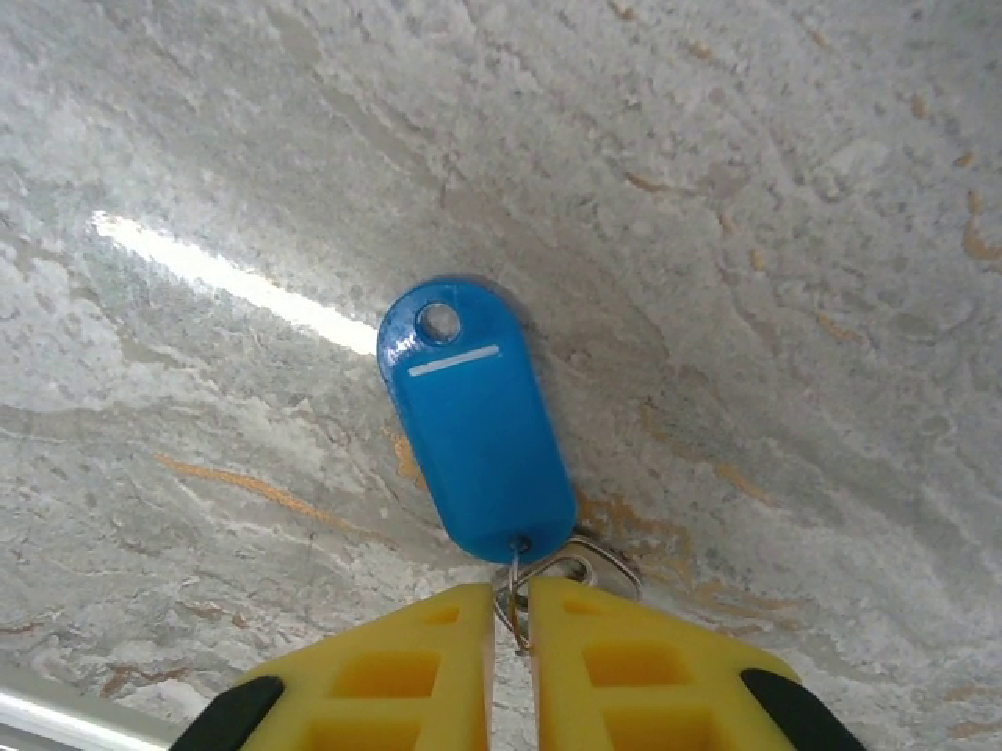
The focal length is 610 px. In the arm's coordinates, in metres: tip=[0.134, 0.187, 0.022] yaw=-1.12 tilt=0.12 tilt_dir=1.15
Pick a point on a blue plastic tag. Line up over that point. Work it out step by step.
Blue plastic tag: pixel (461, 382)
Spot straight below the gripper: (513, 575)
Offset right in the picture ≈ -0.007 m
Offset up in the picture ≈ 0.034 m
Picture right, in the arm's axes = (cos(yaw), sin(yaw)) = (cos(-1.12), sin(-1.12)) = (0.436, -0.900)
Picture up, in the arm's axes = (-sin(yaw), cos(yaw)) = (0.900, 0.436)
Move = offset right · picture right + offset up · picture up = -0.007 · (0.436, -0.900) + 0.034 · (0.900, 0.436) = (0.028, 0.021) m
Goal = tip + move = (0.134, 0.187) + (0.028, 0.021) = (0.162, 0.208) m
Distance to move = √(0.028² + 0.021²) = 0.035 m
Lined up already (within 0.02 m)? 0.035 ≥ 0.02, so no
